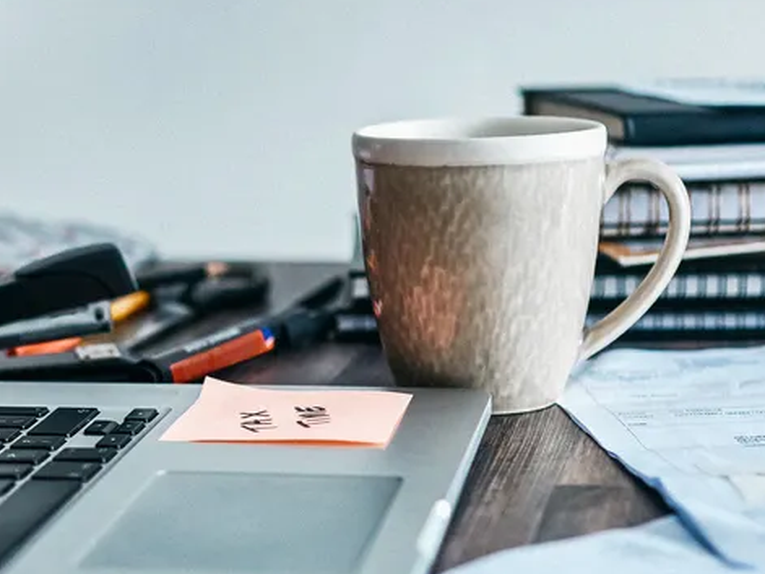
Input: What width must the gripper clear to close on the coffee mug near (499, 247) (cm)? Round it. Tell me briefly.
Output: The width of the coffee mug near (499, 247) is 9 cm.
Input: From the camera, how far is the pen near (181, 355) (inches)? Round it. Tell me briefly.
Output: From where the picture was taken, the pen near (181, 355) is about 34 in away.
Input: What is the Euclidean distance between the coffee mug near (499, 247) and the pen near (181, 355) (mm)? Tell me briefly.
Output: The distance of the coffee mug near (499, 247) from the pen near (181, 355) is about 141 mm.
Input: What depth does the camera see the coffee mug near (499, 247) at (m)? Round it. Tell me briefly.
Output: The coffee mug near (499, 247) has a depth from the camera of 0.77 m.
